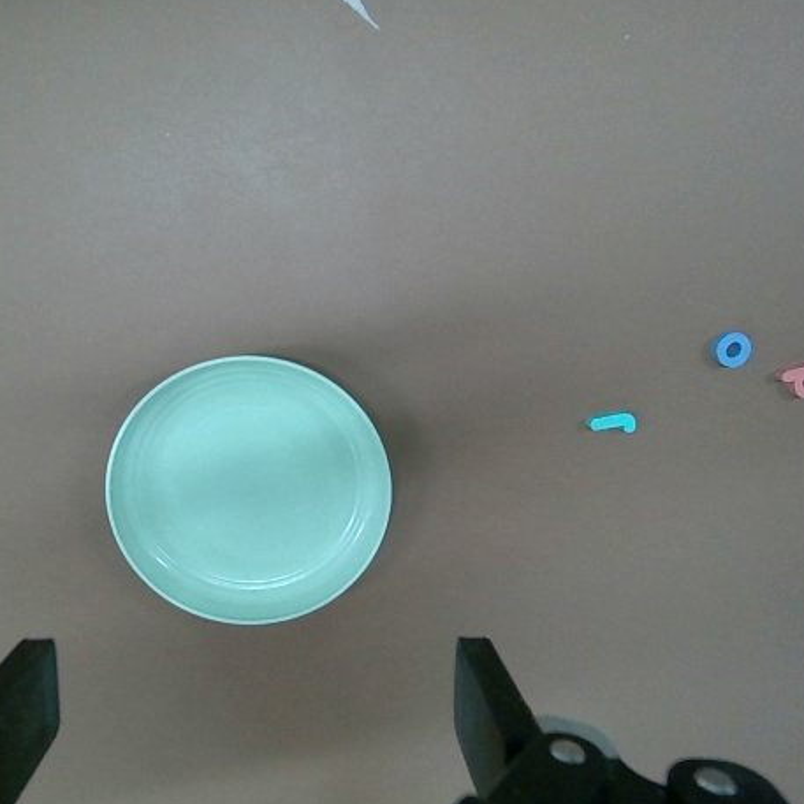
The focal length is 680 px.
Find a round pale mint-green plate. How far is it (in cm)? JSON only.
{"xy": [250, 489], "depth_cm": 49.6}
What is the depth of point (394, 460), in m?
0.50
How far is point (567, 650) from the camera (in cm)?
53.5
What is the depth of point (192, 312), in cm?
47.1
